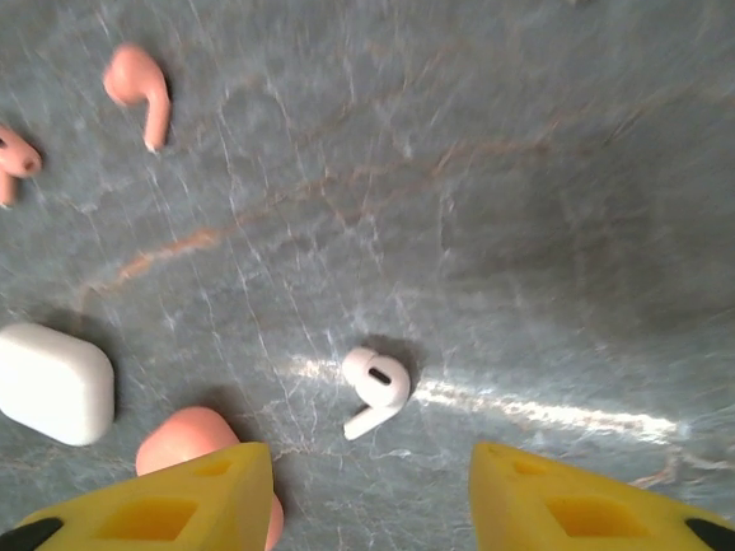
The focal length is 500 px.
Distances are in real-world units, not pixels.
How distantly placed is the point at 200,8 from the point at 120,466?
18.9 cm

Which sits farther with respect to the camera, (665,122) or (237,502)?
(665,122)

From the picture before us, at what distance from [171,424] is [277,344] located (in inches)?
2.00

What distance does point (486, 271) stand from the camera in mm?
139

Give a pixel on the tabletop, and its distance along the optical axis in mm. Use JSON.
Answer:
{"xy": [529, 168], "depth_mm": 129}

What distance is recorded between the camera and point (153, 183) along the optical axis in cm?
17.9

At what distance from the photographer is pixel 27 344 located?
0.20 m

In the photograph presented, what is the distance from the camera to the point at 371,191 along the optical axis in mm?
147

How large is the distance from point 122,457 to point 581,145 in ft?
0.71

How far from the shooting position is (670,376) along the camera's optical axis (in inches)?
4.95

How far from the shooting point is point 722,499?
12.7 cm

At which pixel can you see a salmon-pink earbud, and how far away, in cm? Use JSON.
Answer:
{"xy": [140, 85], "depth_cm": 16.1}

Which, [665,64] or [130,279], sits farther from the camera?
[130,279]

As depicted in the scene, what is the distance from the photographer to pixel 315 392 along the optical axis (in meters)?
0.17

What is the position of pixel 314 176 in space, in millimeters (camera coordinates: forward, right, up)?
(154, -16, 31)

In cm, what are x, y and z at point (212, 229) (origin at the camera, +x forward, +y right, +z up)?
(17.3, -5.4, 1.6)

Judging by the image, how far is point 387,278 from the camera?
5.94 inches

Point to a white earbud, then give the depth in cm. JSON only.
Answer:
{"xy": [375, 382], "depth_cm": 14.5}

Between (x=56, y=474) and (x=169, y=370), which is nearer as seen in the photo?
(x=169, y=370)

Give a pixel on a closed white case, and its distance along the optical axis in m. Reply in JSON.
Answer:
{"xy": [50, 382], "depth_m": 0.195}

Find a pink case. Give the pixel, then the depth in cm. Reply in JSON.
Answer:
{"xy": [186, 438], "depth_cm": 17.4}

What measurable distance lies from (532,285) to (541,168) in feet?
0.10
